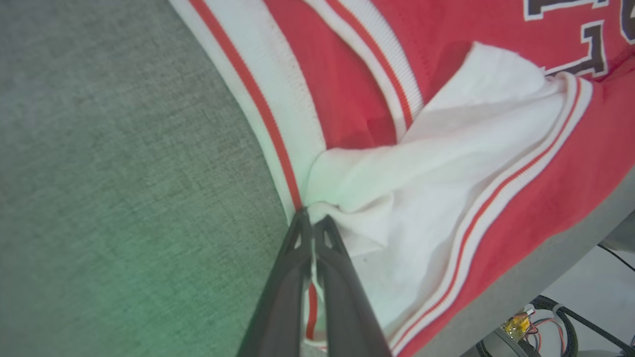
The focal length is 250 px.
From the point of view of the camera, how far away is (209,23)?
6.7cm

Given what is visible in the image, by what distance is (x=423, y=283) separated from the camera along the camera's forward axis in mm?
122

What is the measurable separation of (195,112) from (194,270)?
54 millimetres

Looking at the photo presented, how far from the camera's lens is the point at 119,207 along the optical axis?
0.075 metres

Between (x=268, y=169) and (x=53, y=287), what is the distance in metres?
0.077

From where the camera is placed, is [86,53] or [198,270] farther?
[198,270]

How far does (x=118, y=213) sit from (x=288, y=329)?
0.062 meters

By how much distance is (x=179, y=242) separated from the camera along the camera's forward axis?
82mm

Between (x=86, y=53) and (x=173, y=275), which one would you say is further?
(x=173, y=275)

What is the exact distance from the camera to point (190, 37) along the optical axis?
69 mm

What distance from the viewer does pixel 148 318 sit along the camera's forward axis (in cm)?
8.6

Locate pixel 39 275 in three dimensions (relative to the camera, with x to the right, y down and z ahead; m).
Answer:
(-0.086, 0.030, 0.073)

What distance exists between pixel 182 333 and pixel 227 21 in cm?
10.8

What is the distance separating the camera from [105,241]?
76 millimetres

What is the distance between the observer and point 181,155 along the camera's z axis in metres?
0.076

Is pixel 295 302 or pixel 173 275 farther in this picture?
pixel 173 275

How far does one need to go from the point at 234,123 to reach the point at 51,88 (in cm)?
4.9

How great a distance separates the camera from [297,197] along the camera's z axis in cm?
9.1

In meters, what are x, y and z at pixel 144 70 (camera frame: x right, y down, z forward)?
(-0.048, -0.030, 0.068)

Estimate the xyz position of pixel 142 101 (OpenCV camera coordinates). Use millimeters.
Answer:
(-50, -22, 70)

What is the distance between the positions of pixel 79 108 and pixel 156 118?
20 millimetres
